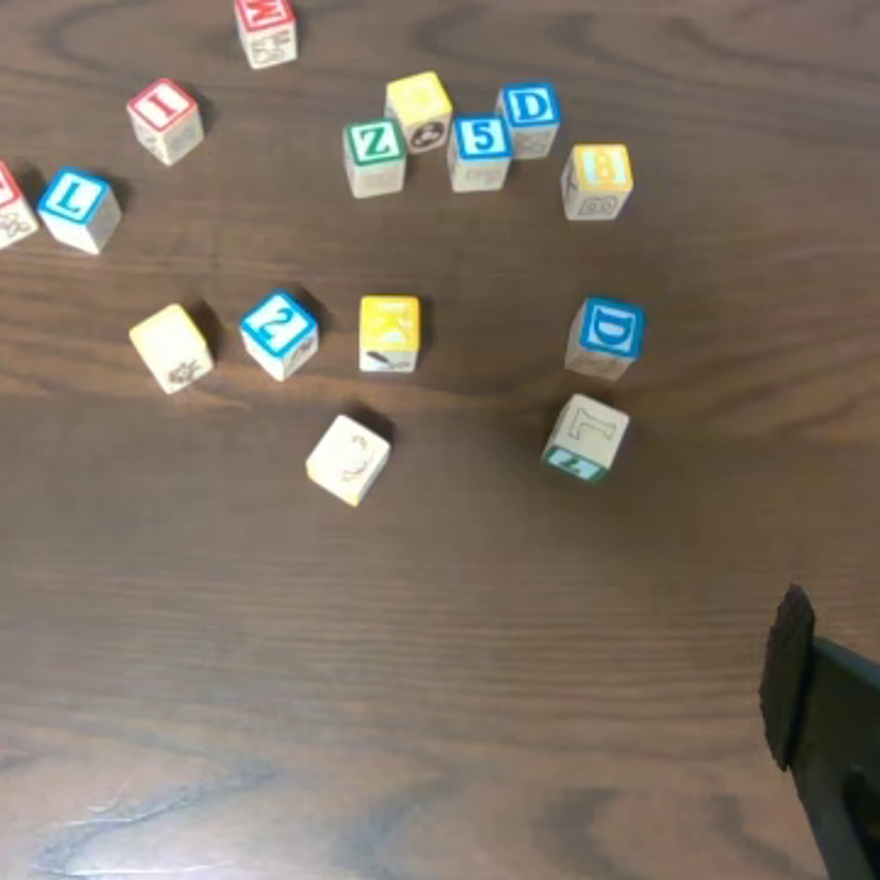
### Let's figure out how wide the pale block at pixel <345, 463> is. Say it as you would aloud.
Thirty-one millimetres.

